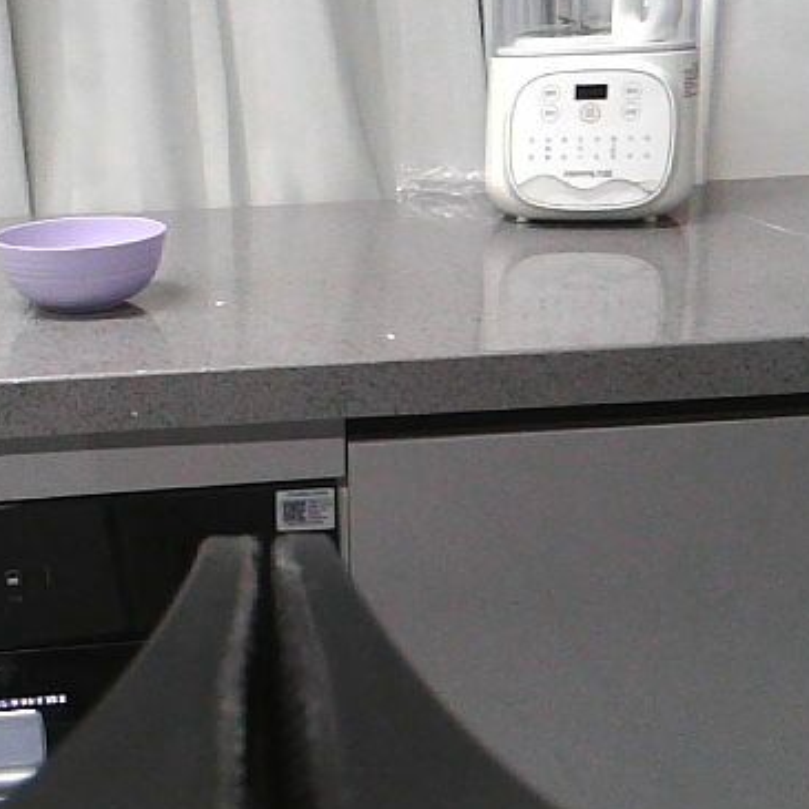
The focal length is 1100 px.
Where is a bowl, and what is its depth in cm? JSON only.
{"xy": [85, 264], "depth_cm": 78.3}
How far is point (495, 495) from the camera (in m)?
0.741
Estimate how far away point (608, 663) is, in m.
0.788
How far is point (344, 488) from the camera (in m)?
0.735
